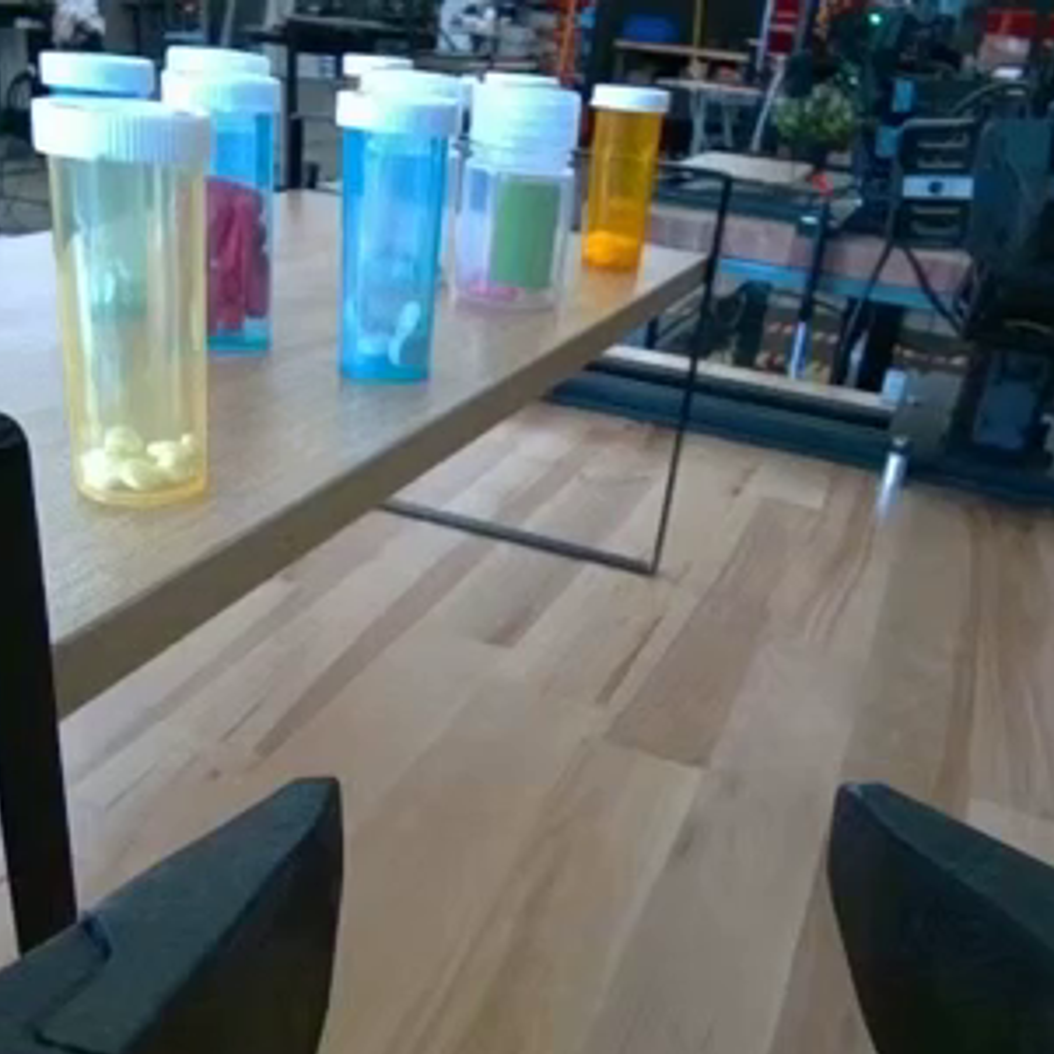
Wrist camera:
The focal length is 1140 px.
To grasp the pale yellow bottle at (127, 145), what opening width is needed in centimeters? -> 2.2 cm.
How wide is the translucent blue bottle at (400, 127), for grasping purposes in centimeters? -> 2.2 cm.
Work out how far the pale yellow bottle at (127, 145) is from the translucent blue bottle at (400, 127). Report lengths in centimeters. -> 9.7 cm.
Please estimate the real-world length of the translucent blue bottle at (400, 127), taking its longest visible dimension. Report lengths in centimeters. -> 6.2 cm.
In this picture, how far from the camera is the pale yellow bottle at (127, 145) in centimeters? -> 16.4 cm.
